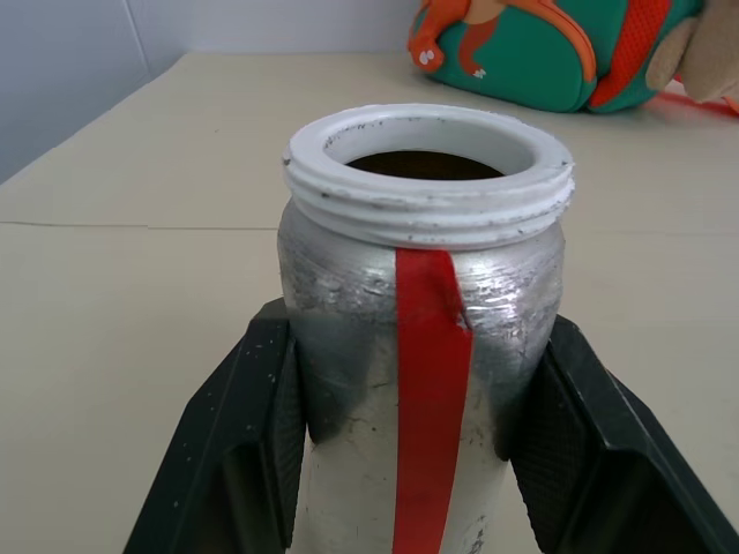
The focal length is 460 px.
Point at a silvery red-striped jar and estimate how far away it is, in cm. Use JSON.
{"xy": [425, 334], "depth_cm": 5.8}
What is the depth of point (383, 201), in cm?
5.5
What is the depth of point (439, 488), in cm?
7.3
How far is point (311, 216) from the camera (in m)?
0.061
